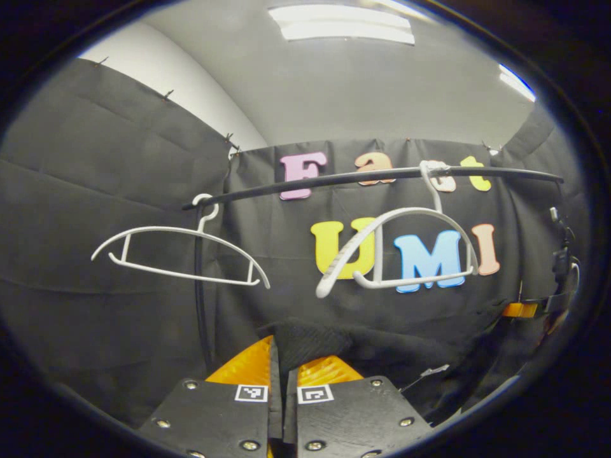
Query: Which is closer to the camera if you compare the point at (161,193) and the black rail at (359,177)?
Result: black rail at (359,177)
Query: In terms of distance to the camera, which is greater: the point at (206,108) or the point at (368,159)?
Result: point at (206,108)
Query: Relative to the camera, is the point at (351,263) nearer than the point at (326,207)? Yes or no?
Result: yes
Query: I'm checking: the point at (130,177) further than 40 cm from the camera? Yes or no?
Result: yes
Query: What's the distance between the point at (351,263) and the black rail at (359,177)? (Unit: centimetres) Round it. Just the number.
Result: 64
